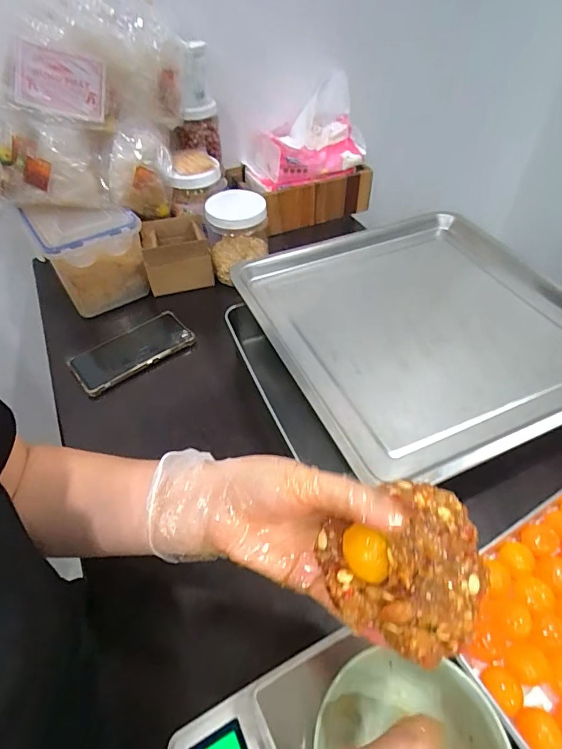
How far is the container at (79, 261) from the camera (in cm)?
65.2
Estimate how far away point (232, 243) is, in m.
0.65
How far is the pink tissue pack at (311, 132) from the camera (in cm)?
79.0
